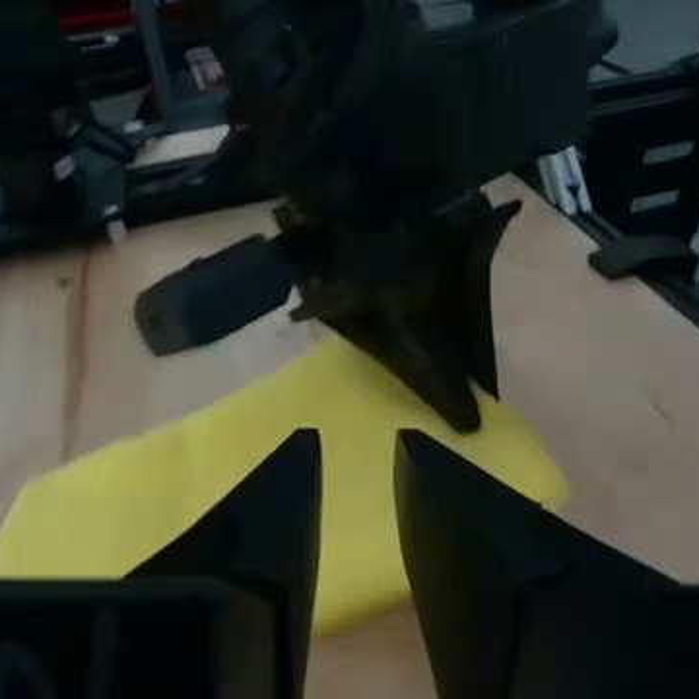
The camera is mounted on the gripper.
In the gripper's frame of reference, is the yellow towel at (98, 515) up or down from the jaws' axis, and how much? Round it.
down 9 centimeters

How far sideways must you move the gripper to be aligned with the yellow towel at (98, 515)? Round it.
left 10 centimeters

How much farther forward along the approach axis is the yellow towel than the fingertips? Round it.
around 11 centimeters

